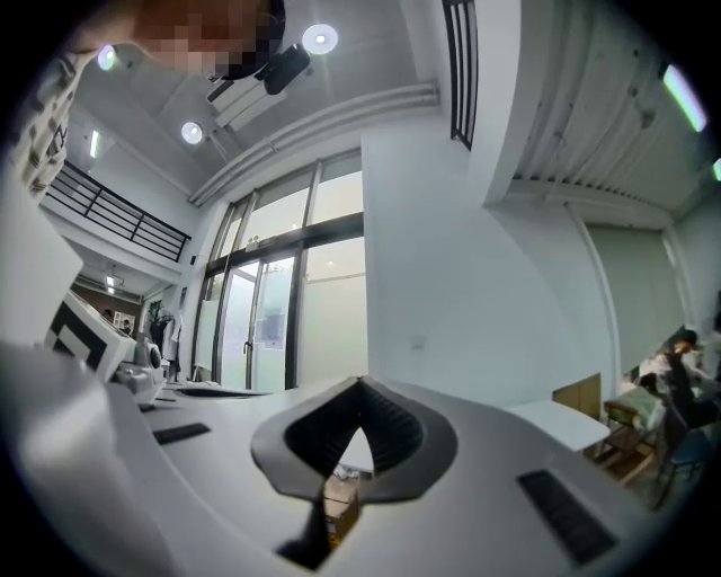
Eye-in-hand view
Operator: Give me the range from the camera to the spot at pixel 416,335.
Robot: About 46.1 inches
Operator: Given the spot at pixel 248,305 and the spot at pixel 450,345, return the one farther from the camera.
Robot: The spot at pixel 248,305
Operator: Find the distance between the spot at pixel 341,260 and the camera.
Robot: About 75.7 inches
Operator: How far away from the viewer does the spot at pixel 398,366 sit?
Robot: About 45.1 inches
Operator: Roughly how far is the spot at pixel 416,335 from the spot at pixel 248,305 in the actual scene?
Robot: About 87.8 inches
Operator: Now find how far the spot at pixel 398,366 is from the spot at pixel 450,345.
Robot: About 15.6 inches
